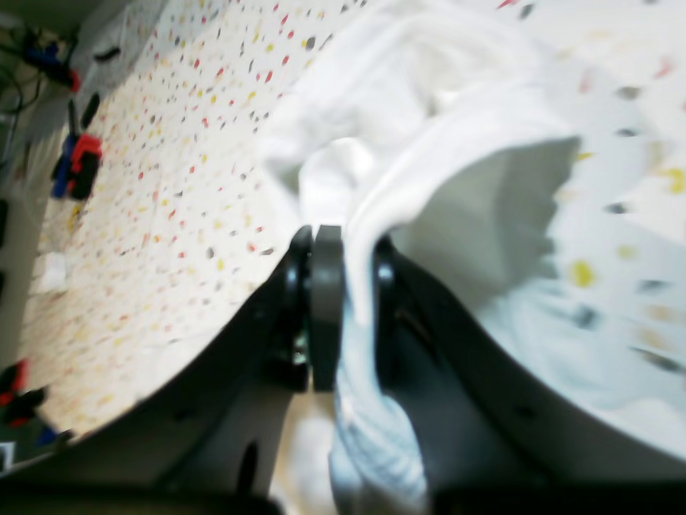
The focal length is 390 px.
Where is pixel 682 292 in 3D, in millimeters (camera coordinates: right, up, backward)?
(145, -15, -163)

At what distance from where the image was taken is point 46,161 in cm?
69.8

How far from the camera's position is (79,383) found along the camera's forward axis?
47.0 cm

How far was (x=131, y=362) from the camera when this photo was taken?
411 mm

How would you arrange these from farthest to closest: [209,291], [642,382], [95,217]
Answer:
[95,217] > [209,291] > [642,382]

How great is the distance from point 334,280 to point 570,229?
15.6 cm

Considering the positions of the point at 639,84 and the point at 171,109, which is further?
the point at 171,109

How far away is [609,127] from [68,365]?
601 mm

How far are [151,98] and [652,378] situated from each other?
568 millimetres

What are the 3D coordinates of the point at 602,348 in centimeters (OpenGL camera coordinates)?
(11.9, -4.2, -17.6)

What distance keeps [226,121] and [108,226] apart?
23.3 centimetres

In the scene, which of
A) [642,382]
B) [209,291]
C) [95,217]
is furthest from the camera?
[95,217]

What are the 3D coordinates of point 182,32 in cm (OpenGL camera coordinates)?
(-20.2, 28.4, -49.6)

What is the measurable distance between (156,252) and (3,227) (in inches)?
23.06

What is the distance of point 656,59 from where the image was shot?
7.33 inches

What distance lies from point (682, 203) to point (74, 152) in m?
0.74

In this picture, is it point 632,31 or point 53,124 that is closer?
point 632,31

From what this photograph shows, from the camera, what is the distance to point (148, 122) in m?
0.49

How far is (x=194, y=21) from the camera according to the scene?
48.2 centimetres

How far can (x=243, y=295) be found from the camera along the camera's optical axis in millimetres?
328

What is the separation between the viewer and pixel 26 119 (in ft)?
2.75

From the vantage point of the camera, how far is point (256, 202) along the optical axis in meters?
0.34
